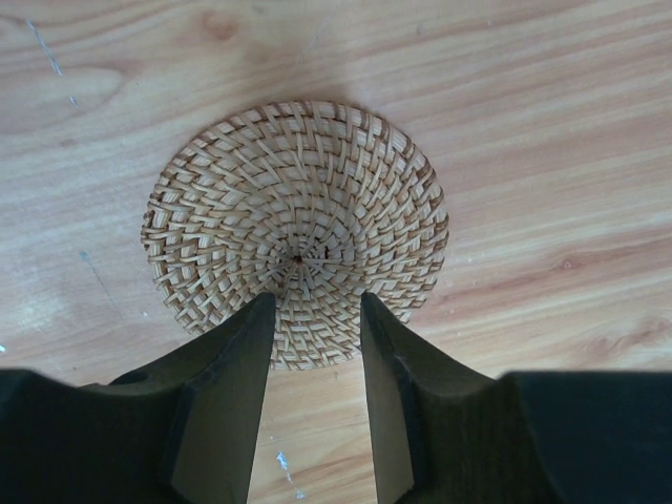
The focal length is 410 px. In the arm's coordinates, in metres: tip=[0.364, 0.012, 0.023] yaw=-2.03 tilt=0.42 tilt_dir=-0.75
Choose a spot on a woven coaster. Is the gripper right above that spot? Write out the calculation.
Woven coaster: pixel (307, 202)
Spot straight below the gripper: (314, 296)
Offset right in the picture ≈ -0.002 m
Offset up in the picture ≈ 0.037 m
Picture right, in the arm's axes = (cos(yaw), sin(yaw)) = (cos(-2.03), sin(-2.03)) = (-0.443, -0.896)
Picture up, in the arm's axes = (-sin(yaw), cos(yaw)) = (0.896, -0.443)
Move = offset right × picture right + offset up × picture up = -0.002 × (-0.443, -0.896) + 0.037 × (0.896, -0.443) = (0.034, -0.015) m
Goal = tip + move = (0.364, 0.012) + (0.034, -0.015) = (0.398, -0.003) m
Distance to move = √(0.034² + (-0.015)²) = 0.037 m
Lined up (within 0.02 m)? 0.037 ≥ 0.02, so no
